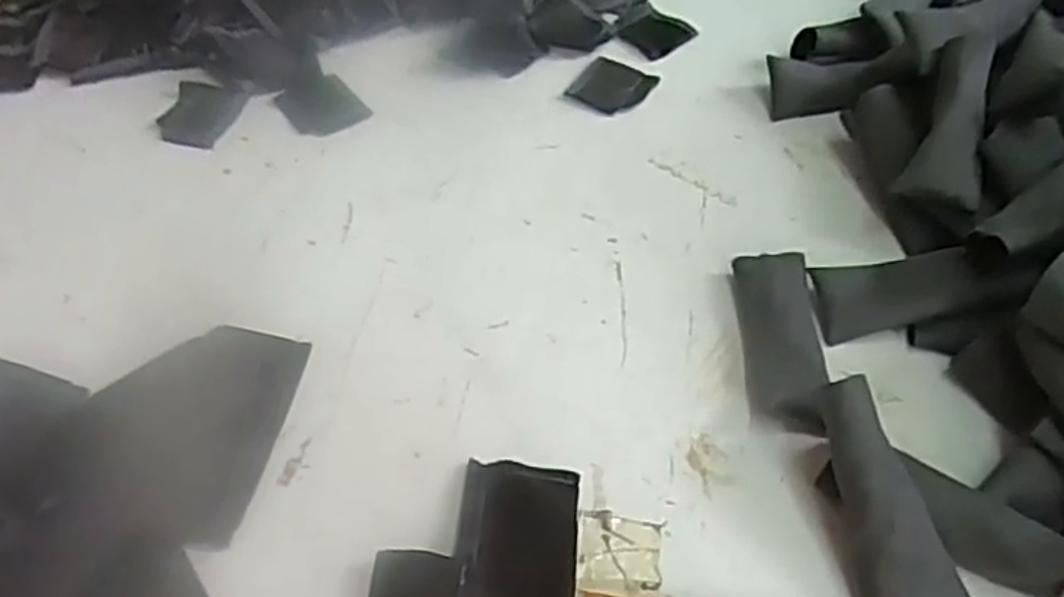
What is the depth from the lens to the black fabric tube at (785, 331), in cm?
44.1
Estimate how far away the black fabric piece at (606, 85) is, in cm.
59.2
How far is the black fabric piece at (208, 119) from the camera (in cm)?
57.1
